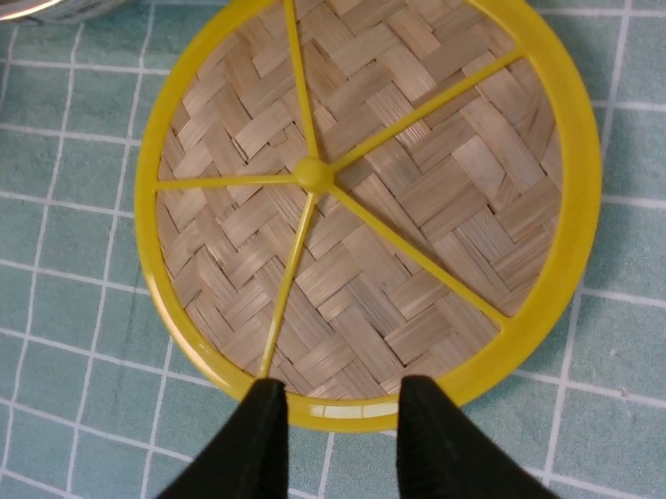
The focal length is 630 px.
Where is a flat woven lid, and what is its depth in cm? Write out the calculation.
Position in the image: (343, 212)
Opposite edges: (136, 216), (599, 216)
Apparent span = 599 - 136 = 463 px
Real span: about 22.1 cm
Distance = focal length * real span / apparent span = 630 * 22.1 / 463 = 30.1 cm
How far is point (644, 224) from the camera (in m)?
0.262
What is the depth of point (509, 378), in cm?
27.5
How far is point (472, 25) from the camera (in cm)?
27.1
